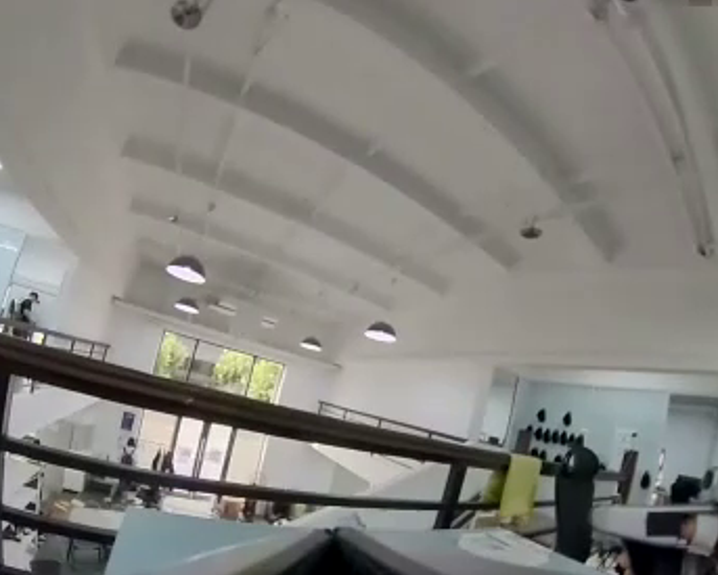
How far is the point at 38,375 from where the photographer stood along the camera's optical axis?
0.43 meters

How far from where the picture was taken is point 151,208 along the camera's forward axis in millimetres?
4352

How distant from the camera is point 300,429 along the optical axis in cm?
69.8

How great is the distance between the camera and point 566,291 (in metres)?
4.13

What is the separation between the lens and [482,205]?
3.68 m

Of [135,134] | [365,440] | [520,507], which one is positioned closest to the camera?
[365,440]

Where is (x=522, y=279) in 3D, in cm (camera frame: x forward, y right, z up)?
(462.6, 243.6, 21.0)

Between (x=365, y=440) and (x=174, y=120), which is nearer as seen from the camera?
(x=365, y=440)

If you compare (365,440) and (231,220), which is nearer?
(365,440)

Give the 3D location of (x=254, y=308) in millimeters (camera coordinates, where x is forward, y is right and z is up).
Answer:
(6137, -2087, -364)

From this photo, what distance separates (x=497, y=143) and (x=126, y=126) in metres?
3.87

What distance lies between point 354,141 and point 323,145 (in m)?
0.32

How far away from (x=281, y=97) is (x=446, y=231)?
2497 mm

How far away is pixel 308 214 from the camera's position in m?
4.41

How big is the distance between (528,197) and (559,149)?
0.69 metres

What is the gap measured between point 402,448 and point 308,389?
5508 mm

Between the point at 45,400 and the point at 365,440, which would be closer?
the point at 365,440

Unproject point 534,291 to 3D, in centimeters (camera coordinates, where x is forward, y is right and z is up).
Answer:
(442.2, 254.5, 3.7)

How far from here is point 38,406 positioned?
239.5 centimetres

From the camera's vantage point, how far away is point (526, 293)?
14.745ft

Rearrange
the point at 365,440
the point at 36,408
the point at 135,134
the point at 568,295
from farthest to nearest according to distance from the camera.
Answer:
1. the point at 568,295
2. the point at 135,134
3. the point at 36,408
4. the point at 365,440

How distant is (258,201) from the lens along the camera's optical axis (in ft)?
13.52

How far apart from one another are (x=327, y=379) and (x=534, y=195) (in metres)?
4.79
